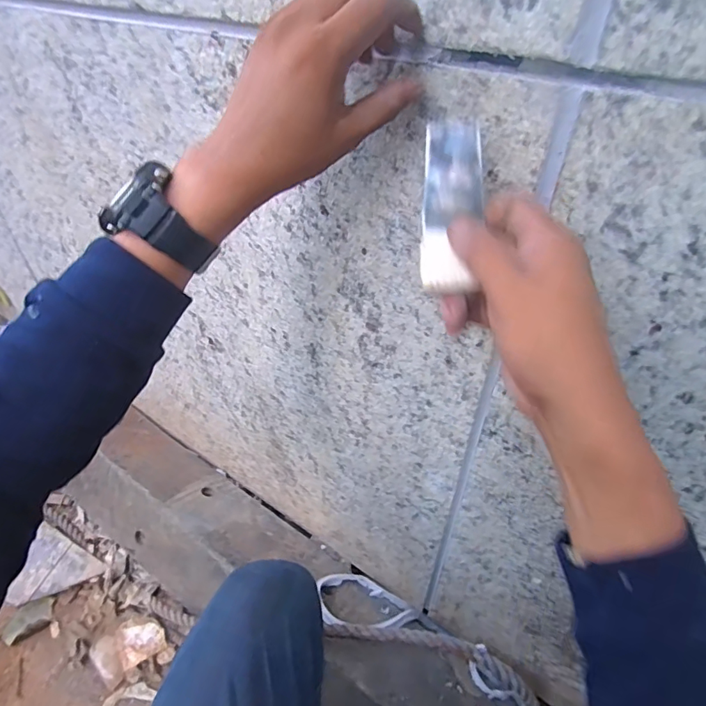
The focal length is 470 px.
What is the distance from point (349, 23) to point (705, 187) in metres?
0.212

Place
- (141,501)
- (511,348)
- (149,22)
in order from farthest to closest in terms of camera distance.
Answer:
(141,501)
(149,22)
(511,348)

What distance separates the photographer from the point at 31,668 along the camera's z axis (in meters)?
0.816

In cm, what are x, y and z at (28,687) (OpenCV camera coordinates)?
(-55.9, 57.6, 80.2)

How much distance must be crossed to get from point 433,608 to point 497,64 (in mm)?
762

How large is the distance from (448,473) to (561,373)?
0.330 metres

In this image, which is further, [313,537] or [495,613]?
[313,537]

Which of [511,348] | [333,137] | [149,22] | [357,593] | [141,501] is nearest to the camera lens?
[511,348]

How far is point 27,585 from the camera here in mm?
911

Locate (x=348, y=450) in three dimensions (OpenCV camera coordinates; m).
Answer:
(-0.007, 0.135, 0.642)

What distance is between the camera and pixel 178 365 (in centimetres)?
82.3

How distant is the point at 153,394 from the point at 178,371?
20.3 centimetres

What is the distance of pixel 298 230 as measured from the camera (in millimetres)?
457

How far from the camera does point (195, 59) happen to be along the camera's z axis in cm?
42.0

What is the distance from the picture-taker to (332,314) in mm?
500

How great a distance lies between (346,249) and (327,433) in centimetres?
30.2

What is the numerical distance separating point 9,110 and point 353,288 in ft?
2.011

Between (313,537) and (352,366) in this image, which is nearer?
(352,366)

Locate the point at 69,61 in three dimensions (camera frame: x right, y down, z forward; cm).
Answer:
(-31.9, -32.7, 52.3)

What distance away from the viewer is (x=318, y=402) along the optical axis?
61.9 cm

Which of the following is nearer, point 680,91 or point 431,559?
point 680,91

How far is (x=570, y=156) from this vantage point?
284 mm

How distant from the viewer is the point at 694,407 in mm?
324
